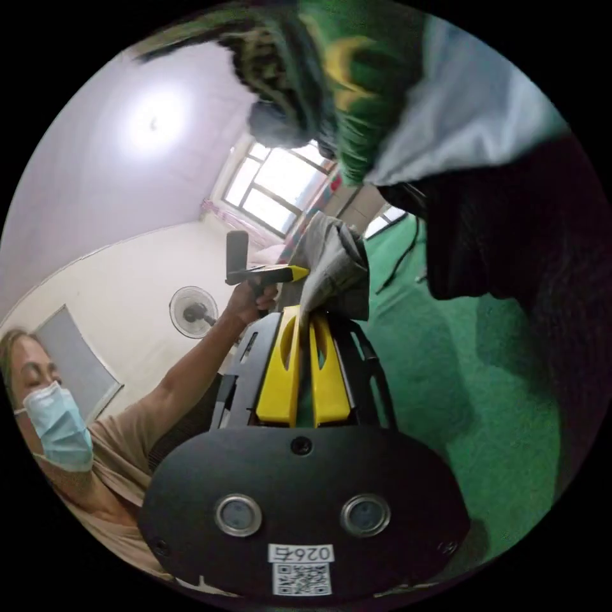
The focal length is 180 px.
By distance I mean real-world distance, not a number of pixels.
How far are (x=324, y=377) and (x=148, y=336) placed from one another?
220.0 centimetres

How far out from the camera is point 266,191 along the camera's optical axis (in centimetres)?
306.4

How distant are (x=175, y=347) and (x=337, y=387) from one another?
211.5cm

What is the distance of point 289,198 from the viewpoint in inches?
122.30

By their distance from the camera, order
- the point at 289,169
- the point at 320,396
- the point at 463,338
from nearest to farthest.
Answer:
the point at 320,396
the point at 463,338
the point at 289,169

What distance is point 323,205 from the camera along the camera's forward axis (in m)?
1.222

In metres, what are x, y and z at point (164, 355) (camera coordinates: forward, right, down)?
(1.452, -1.483, 0.473)

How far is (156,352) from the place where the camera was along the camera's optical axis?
140.8cm

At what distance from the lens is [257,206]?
3.217m

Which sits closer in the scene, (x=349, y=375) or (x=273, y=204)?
(x=349, y=375)

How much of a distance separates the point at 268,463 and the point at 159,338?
2.179 metres

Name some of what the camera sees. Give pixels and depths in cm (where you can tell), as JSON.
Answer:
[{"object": "fan", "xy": [192, 312], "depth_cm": 146.1}, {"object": "gray jeans", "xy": [334, 268]}]

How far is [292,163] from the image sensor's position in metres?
2.778

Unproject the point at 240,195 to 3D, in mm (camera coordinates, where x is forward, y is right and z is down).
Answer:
(3130, -1410, -2352)

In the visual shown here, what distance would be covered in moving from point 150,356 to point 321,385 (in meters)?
2.089

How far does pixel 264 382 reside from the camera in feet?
0.235

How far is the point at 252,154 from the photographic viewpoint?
268.8cm

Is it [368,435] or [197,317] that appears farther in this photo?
[197,317]
